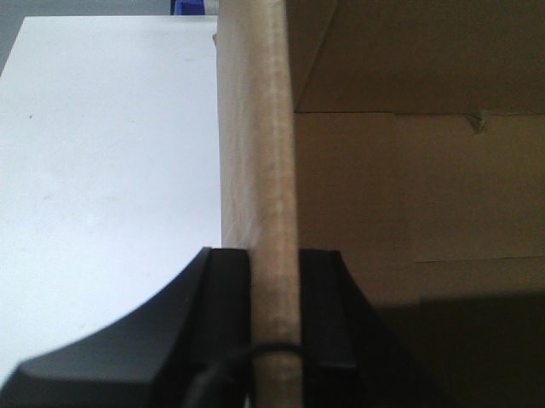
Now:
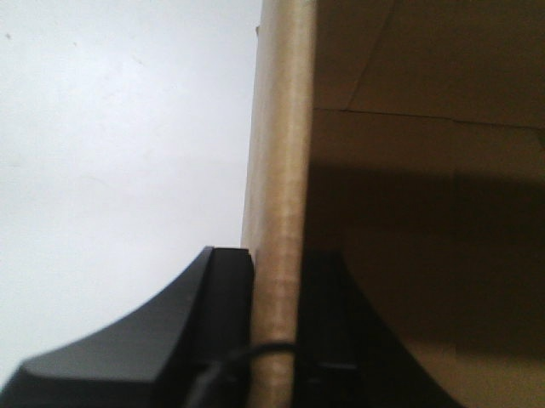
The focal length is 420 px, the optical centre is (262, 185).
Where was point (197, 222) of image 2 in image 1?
[163, 274]
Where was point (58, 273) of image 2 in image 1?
[47, 342]
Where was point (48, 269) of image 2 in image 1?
[37, 341]
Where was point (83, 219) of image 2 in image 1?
[63, 294]
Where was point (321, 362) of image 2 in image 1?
on the gripper
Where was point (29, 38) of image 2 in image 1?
out of view
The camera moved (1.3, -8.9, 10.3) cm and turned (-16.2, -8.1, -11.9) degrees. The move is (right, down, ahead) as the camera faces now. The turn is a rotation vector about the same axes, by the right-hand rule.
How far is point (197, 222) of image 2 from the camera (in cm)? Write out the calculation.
Same point in image 1: (163, 274)
Lens distortion: small
With the camera's turn undone = (163, 274) rotated by (16.2, 8.1, 11.9) degrees = (221, 138)
Shift in y = 138 - 222 = -84 px
Pixels from centre = 138 - 185 = -47 px
Depth = (focal length · move down - pixels from centre · move ahead) / shift = (420 · (-8.9) - (-47) · 10.3) / (-84) = (-3738 - (-484.1)) / (-84) = -3253.9 / (-84) = 38.7 cm
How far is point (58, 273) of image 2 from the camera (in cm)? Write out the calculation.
Same point in image 1: (47, 342)
Lens distortion: small
With the camera's turn undone = (47, 342) rotated by (16.2, 8.1, 11.9) degrees = (112, 176)
Shift in y = 176 - 273 = -97 px
Pixels from centre = 176 - 185 = -9 px
Depth = (focal length · move down - pixels from centre · move ahead) / shift = (420 · (-8.9) - (-9) · 10.3) / (-97) = (-3738 - (-92.7)) / (-97) = -3645.3 / (-97) = 37.6 cm
